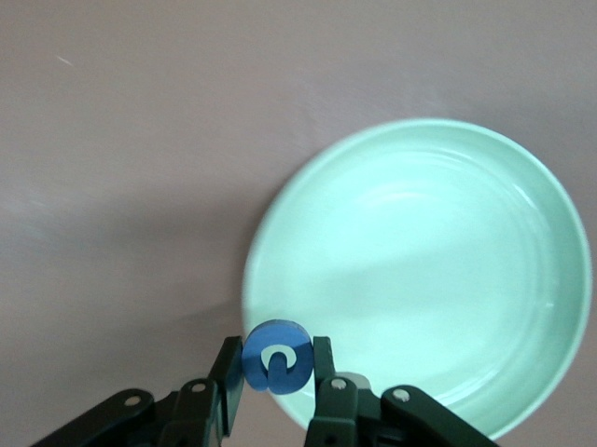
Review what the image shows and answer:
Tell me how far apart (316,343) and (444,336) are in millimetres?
118

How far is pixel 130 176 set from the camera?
0.675ft

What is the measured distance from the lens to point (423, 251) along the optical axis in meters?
0.221

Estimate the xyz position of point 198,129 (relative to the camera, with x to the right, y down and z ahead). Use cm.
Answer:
(-5.9, -5.4, 20.6)

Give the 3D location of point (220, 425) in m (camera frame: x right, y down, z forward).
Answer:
(-0.027, 0.066, 0.119)

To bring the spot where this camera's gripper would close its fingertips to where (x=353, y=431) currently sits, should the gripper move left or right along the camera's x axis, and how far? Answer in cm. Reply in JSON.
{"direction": "right", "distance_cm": 2.4}

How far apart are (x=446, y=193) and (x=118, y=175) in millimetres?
193

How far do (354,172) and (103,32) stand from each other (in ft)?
0.523

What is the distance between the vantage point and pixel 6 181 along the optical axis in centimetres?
20.1

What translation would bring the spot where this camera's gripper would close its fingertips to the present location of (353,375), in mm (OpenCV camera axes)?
(39, 23, 32)

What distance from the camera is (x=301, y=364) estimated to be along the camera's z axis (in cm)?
14.7

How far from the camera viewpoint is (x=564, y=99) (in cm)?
22.0

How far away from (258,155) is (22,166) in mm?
132

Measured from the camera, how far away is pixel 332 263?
0.217 meters

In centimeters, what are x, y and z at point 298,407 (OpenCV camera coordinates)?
(-0.1, 10.5, 20.6)

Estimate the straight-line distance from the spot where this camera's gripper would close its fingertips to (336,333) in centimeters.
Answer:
6.7

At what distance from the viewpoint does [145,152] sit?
20.5cm

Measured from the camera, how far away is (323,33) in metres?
0.205

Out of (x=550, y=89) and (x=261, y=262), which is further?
(x=550, y=89)

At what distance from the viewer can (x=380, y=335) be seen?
0.225 metres

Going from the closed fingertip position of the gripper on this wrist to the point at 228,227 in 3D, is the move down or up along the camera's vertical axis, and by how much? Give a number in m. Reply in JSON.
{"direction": "up", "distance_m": 0.058}

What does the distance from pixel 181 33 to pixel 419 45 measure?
13.6 cm

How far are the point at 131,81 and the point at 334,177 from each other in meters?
0.126

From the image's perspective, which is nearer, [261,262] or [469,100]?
[261,262]
